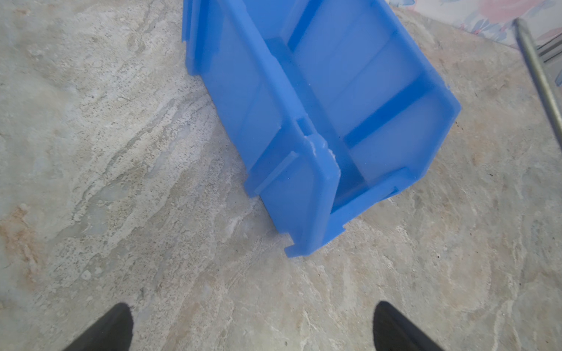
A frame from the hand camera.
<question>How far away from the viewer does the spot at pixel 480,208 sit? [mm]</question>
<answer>352 mm</answer>
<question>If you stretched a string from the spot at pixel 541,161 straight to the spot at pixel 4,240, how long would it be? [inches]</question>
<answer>26.2 in</answer>
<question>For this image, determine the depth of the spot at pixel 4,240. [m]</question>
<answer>0.152 m</answer>
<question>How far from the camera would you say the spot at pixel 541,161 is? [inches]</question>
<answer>17.3 in</answer>
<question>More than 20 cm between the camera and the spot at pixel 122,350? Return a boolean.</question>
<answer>false</answer>
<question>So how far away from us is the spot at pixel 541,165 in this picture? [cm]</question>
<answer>43.6 cm</answer>
